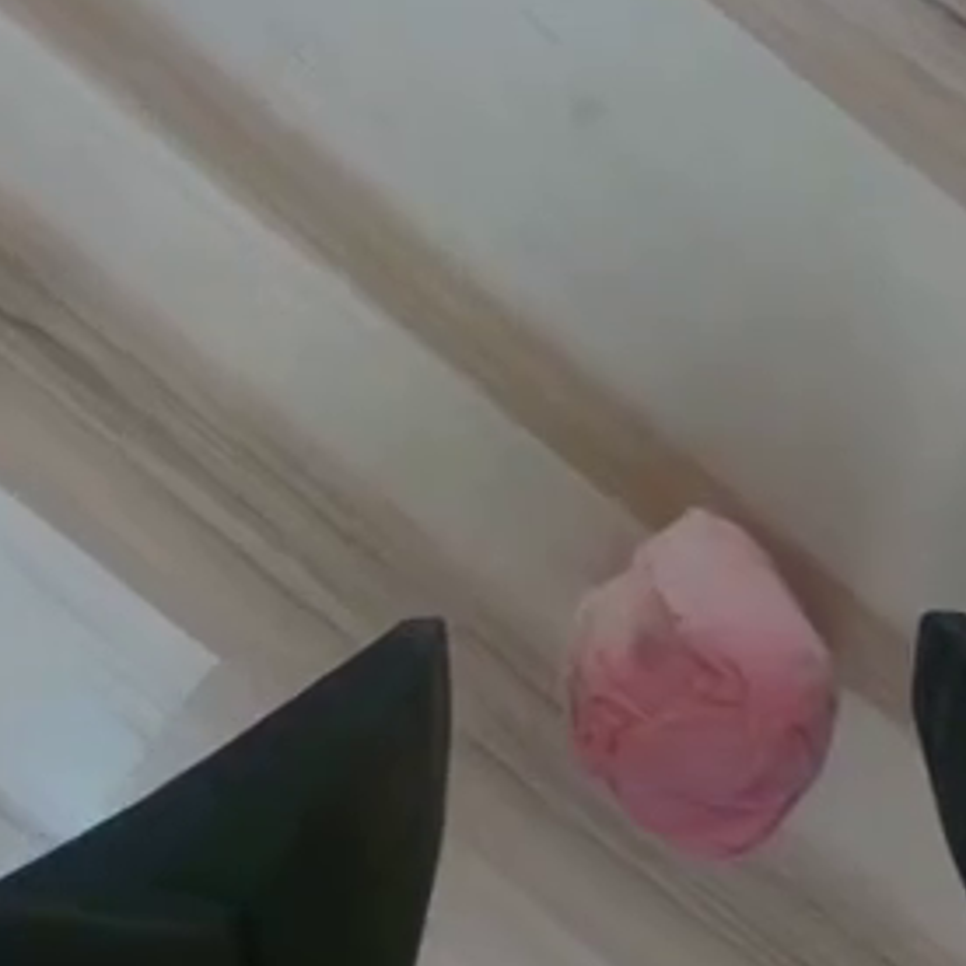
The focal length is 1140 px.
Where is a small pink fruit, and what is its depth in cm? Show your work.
Location: (698, 684)
Edges: (598, 584), (806, 792)
Apparent span = sqrt((806 - 598)**2 + (792 - 584)**2) = 294 px
Actual span ~ 2.8 cm
Distance from the camera = focal length * actual span / apparent span = 1140 * 2.8 / 294 = 10.9 cm
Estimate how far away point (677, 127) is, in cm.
10.7
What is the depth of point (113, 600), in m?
0.126
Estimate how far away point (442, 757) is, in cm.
9.8
